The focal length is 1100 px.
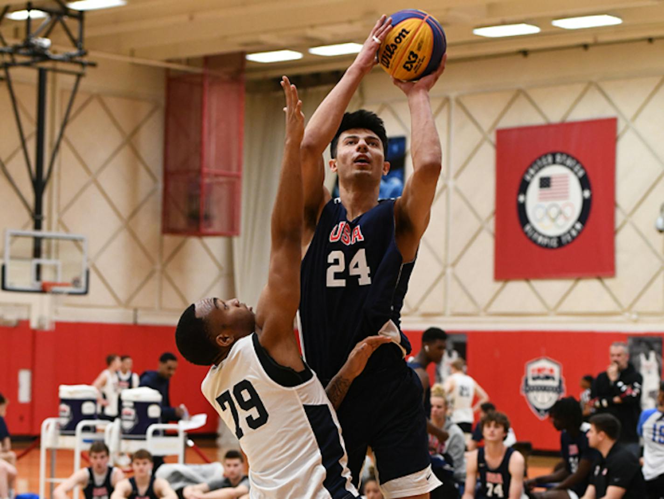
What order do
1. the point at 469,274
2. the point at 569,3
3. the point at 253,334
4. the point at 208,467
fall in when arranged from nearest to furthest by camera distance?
1. the point at 253,334
2. the point at 208,467
3. the point at 569,3
4. the point at 469,274

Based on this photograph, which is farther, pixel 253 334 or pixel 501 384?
pixel 501 384

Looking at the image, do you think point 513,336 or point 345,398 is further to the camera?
point 513,336

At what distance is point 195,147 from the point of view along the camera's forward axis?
1786cm

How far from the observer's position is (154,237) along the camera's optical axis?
1853cm

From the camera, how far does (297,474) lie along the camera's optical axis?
3.61 m

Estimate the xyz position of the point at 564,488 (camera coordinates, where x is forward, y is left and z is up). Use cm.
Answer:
(941, -200, -205)

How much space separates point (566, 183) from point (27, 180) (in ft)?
26.8

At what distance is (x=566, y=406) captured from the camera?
9484 mm

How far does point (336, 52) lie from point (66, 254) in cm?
515

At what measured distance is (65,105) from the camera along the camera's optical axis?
17516 mm

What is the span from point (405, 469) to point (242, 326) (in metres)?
0.77

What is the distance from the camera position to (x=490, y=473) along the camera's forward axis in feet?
28.7

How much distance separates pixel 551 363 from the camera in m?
15.8

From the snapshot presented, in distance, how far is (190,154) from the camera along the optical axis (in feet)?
58.9

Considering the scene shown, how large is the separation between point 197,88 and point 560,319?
696cm

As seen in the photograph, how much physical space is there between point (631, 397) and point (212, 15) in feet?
25.5

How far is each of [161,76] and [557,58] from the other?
22.0 feet

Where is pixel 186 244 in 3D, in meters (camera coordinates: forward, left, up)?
(18.88, 2.51, 0.08)

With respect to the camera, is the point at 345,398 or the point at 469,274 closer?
the point at 345,398

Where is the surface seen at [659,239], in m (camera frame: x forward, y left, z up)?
(15.13, -4.52, 0.14)

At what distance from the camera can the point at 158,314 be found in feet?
60.5

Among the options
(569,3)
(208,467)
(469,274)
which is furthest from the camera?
(469,274)
